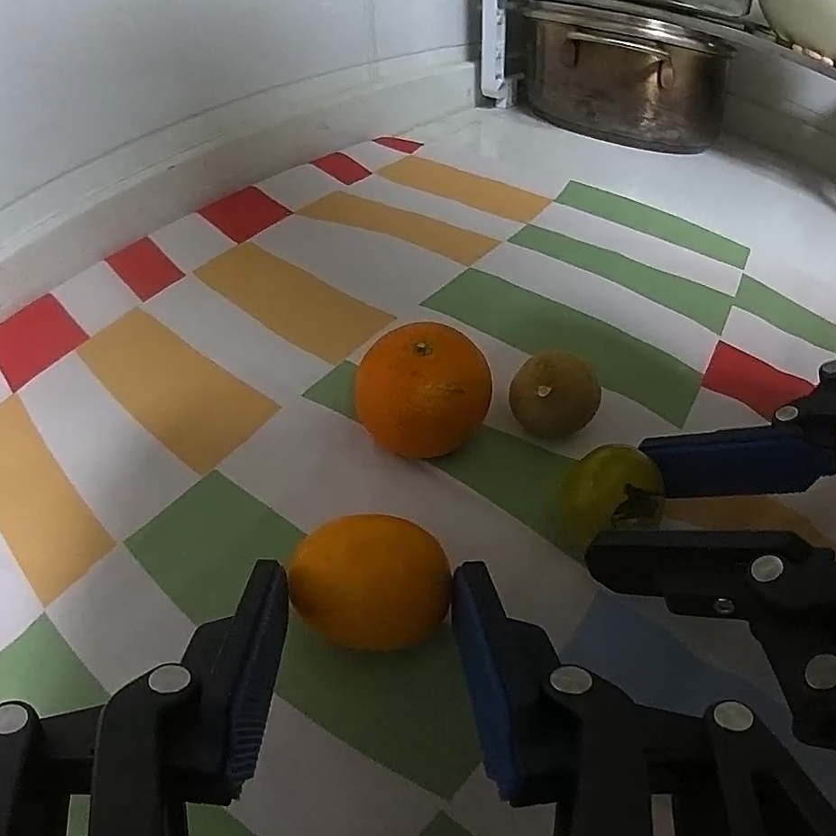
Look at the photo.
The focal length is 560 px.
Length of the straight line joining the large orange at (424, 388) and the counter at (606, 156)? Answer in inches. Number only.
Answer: 13.3
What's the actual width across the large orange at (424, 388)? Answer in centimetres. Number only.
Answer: 4.1
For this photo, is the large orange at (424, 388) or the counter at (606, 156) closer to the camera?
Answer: large orange
